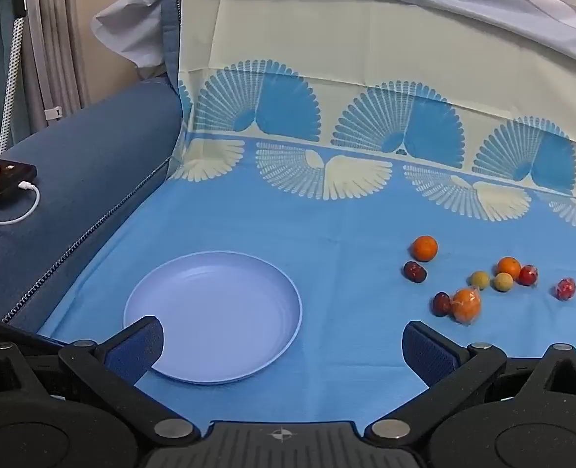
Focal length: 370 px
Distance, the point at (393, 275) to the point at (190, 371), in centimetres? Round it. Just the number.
29
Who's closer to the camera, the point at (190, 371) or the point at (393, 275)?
point at (190, 371)
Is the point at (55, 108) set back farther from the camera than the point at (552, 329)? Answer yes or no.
Yes
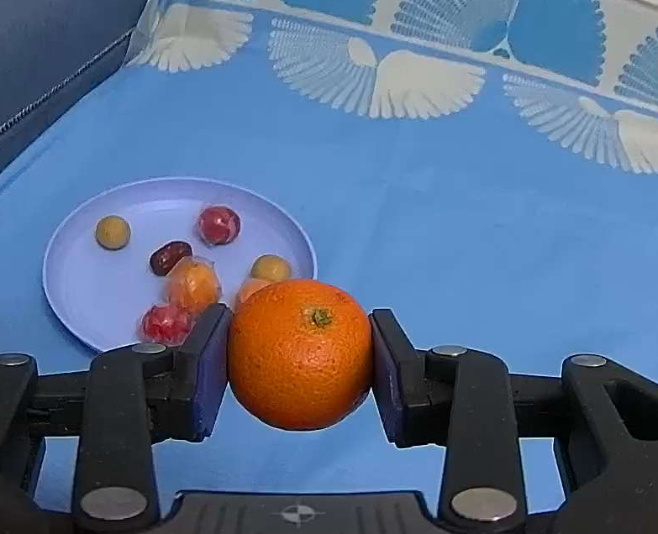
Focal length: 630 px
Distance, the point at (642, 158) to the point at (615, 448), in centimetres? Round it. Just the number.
68
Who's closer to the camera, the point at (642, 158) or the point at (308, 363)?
point at (308, 363)
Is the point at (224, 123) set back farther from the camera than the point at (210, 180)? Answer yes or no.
Yes
